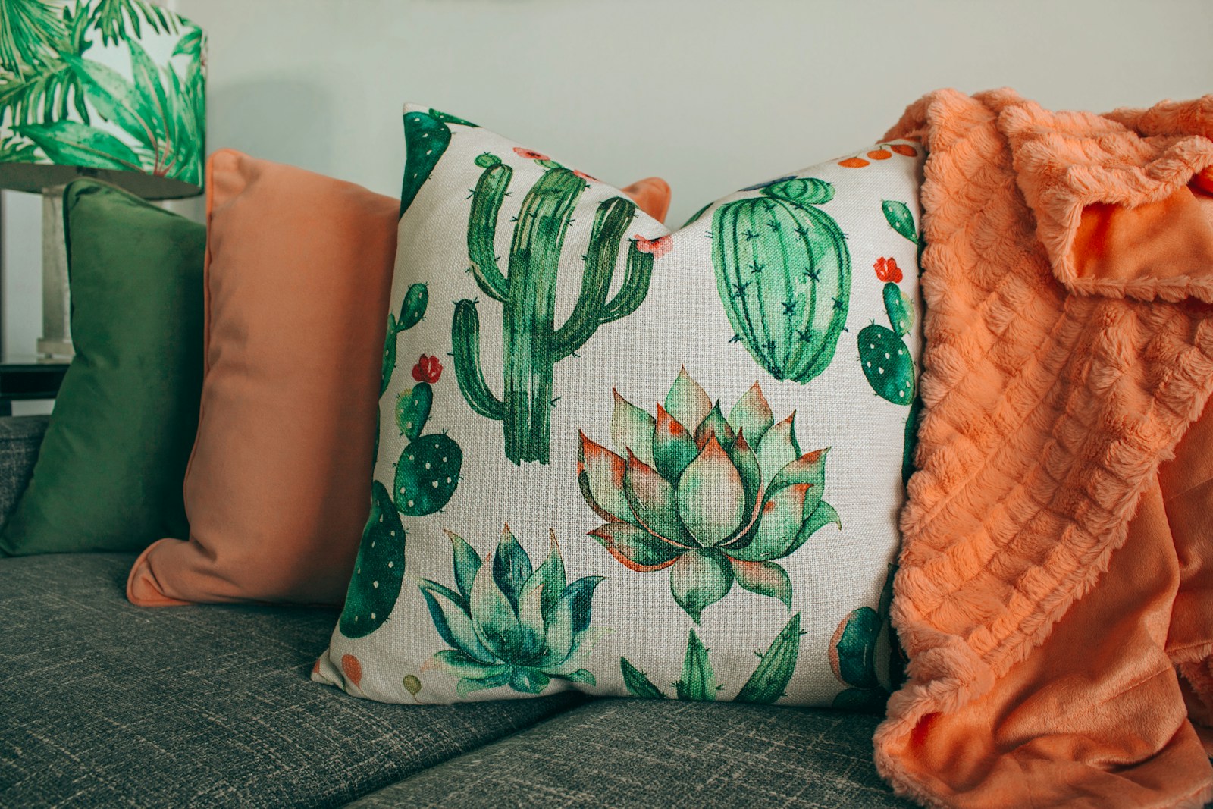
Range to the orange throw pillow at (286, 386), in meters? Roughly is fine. Around 0.90m.
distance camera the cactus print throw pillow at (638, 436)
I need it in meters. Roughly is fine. Depth: 0.72m.
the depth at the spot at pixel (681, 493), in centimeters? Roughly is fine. 71cm or so.
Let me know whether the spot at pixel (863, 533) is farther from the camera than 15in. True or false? true
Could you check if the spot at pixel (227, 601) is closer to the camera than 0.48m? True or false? false
